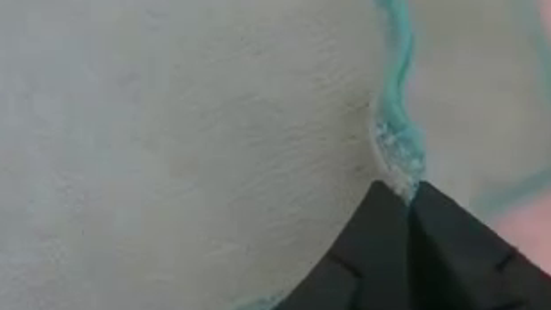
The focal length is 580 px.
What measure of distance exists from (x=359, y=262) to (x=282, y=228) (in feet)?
0.341

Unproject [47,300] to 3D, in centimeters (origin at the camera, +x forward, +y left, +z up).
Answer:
(16.9, 6.1, -3.9)

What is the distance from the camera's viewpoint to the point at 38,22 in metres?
0.172

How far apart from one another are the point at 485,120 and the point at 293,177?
0.217 feet

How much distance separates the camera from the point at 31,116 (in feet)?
0.559

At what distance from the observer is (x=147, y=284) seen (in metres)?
0.171

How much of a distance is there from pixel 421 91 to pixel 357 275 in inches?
4.88

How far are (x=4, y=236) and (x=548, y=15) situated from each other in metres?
0.182

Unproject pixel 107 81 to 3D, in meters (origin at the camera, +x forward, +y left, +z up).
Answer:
(0.173, 0.048, 0.022)

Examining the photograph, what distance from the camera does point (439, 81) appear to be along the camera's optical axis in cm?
18.3

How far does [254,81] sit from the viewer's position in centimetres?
17.7

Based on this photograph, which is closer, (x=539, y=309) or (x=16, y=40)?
(x=539, y=309)

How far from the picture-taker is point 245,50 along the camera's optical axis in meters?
0.177

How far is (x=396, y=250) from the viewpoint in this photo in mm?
76

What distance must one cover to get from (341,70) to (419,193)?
0.090 m

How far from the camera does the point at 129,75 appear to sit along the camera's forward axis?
174 millimetres

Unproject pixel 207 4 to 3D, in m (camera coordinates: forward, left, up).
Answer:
(0.177, 0.020, 0.046)

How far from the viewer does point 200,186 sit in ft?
0.571

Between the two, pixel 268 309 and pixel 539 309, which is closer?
pixel 539 309
